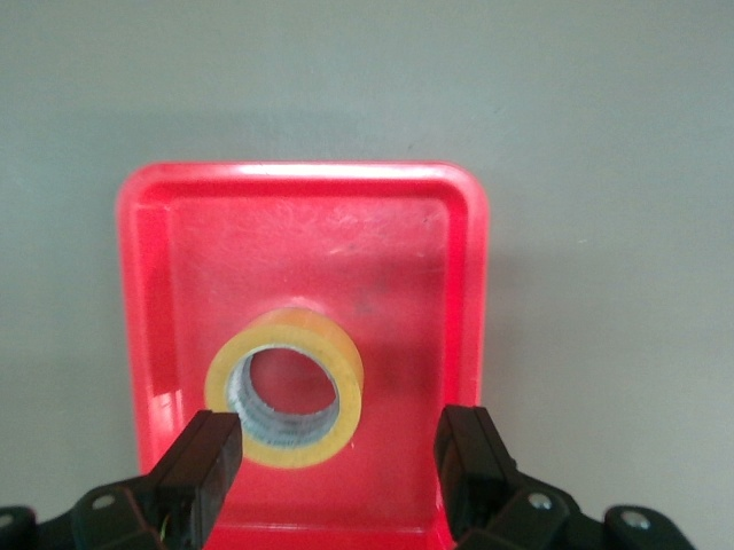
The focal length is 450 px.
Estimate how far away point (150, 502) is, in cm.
10.3
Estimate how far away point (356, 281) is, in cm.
34.7
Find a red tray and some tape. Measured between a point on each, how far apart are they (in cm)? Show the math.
Red tray: pixel (371, 245), depth ≈ 34.1 cm
Tape: pixel (279, 440), depth ≈ 33.1 cm
Difference in the image plane ≈ 16.2 cm
Depth difference = 34.1 - 33.1 = 1.0 cm
Total distance = √(difference in the image plane² + depth difference²) = √(16.2² + 1.0²) = 16.2 cm
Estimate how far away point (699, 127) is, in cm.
32.0
